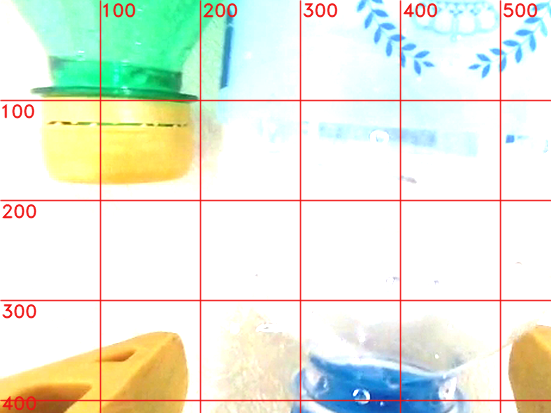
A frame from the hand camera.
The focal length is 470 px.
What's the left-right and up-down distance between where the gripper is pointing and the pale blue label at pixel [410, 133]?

0.9 centimetres right, then 4.9 centimetres up

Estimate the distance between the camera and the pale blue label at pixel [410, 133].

6.5 centimetres

